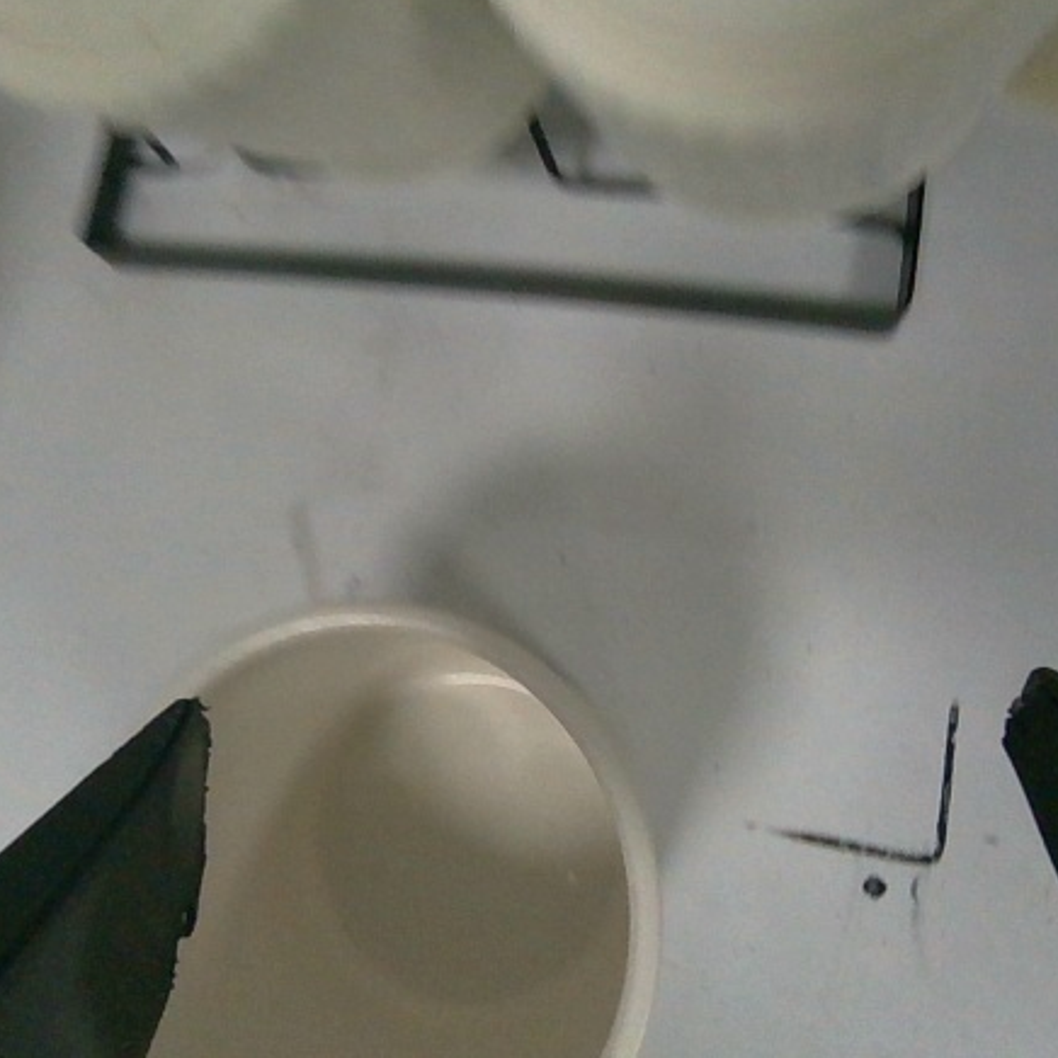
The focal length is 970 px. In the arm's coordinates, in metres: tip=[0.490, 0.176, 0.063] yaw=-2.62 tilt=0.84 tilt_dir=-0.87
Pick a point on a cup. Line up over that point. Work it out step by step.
Cup: at (433, 874)
Going straight down, the gripper lands at: (603, 729)
Error right in the picture ≈ -0.047 m
Error up in the picture ≈ -0.030 m
Picture right, in the arm's axes = (cos(yaw), sin(yaw)) = (cos(-2.62), sin(-2.62)) = (-0.867, -0.498)
Picture up, in the arm's axes = (-sin(yaw), cos(yaw)) = (0.498, -0.867)
Move = error right × picture right + error up × picture up = -0.047 × (-0.867, -0.498) + (-0.030) × (0.498, -0.867) = (0.026, 0.049) m
Target = tip + move = (0.490, 0.176) + (0.026, 0.049) = (0.516, 0.225) m
Distance to move = √(0.026² + 0.049²) = 0.055 m
Lined up before moving (within 0.02 m)? 0.055 ≥ 0.02, so no
